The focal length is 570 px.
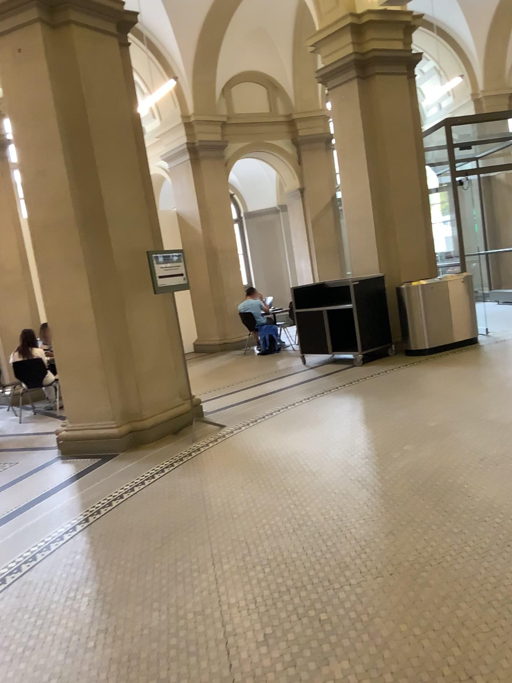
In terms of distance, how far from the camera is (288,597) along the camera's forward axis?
2.55m

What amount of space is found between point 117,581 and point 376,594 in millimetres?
1327

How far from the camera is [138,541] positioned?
335 centimetres

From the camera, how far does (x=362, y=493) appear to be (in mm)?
3535

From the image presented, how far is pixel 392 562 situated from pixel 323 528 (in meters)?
0.55

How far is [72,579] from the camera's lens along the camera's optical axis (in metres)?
3.04

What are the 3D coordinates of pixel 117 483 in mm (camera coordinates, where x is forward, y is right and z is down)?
(4387, -1075, 1103)

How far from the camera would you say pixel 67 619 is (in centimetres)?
267

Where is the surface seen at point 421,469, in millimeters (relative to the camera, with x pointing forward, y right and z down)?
(3754, 1082, 856)

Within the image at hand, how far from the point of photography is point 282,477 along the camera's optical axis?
4039 mm

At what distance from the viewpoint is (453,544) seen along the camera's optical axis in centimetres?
276

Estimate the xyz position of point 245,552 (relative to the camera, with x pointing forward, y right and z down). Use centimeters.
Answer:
(302, -6, 113)

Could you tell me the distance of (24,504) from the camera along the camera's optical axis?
4.23m

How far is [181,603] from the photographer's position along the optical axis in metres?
2.64

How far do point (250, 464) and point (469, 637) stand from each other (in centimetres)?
246
